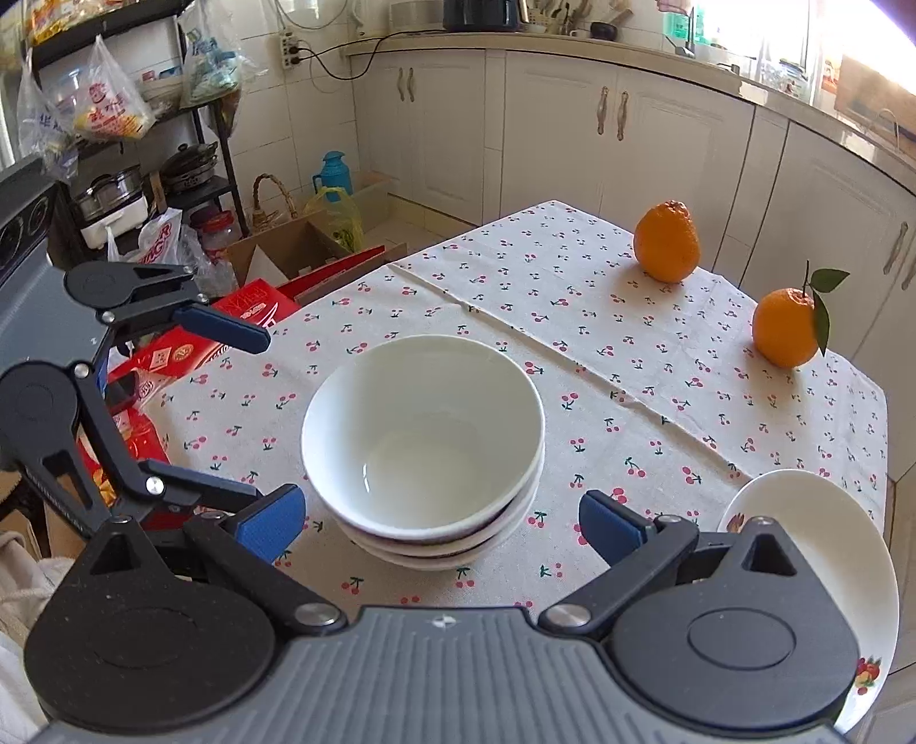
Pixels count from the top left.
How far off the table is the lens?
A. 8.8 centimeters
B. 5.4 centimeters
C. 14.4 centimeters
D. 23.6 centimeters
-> D
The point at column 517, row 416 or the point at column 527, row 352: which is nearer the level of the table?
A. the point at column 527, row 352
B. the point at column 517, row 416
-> A
